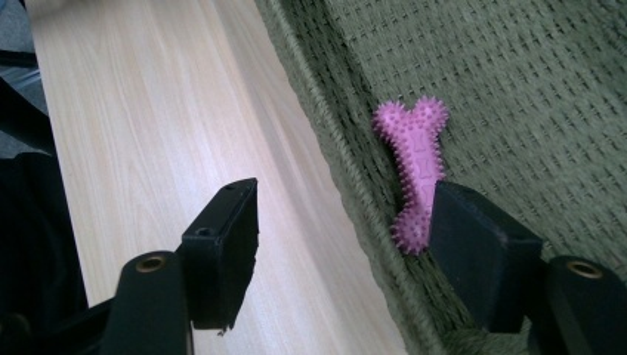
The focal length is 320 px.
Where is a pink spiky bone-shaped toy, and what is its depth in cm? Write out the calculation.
Position in the image: (408, 129)
Edges: (411, 110), (411, 253)
Span in pixels = 253 − 110 = 143 px
Physical span ≈ 10.6 cm
Depth = focal length × physical span / span in pixels = 320 × 10.6 / 143 = 23.7 cm
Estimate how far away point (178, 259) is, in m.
0.068
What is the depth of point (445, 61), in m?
0.278
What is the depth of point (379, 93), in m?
0.279
